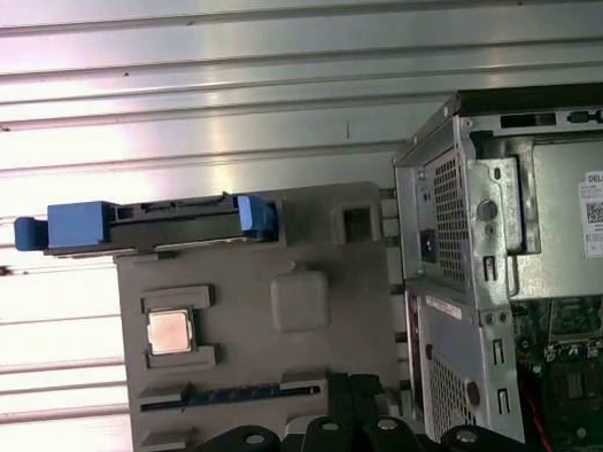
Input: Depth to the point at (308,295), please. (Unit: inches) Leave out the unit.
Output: 9.1
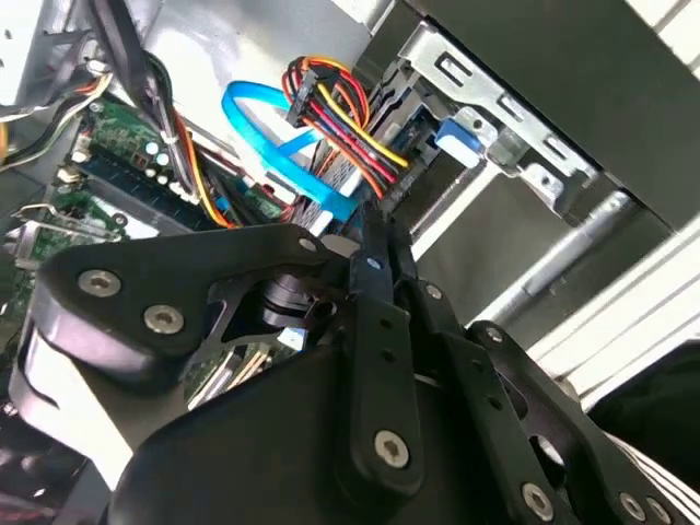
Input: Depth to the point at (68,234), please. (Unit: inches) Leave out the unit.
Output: 13.3
